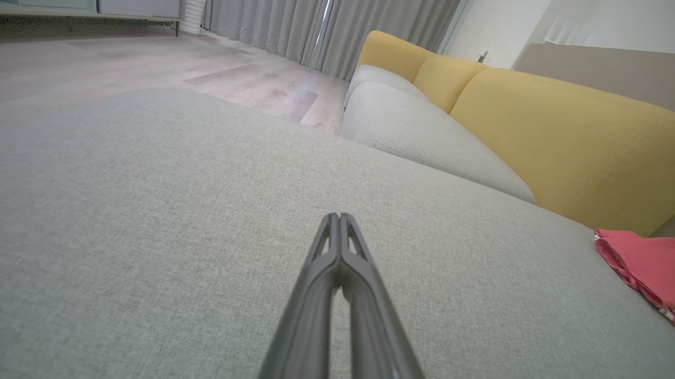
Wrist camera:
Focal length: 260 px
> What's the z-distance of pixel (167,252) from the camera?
Approx. 0.172 m.
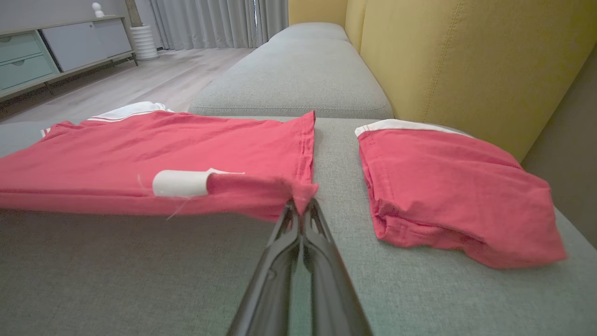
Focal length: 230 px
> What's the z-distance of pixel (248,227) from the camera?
Approx. 0.206 m.
